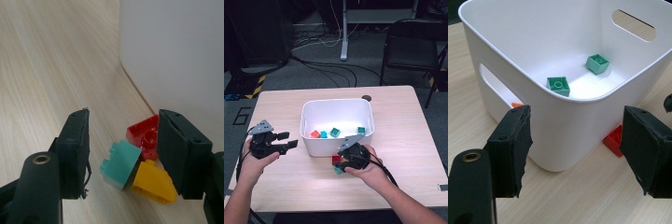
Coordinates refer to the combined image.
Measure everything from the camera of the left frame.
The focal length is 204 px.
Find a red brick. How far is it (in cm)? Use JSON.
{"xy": [145, 135], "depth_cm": 17.8}
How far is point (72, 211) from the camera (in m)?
0.168
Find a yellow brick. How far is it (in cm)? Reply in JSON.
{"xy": [153, 183], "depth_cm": 14.8}
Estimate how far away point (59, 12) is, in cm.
28.7
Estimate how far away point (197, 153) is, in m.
0.069
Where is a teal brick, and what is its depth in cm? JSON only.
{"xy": [120, 164], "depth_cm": 15.5}
